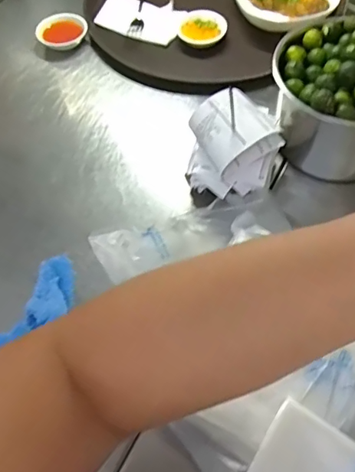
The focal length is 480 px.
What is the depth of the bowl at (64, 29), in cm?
73.4
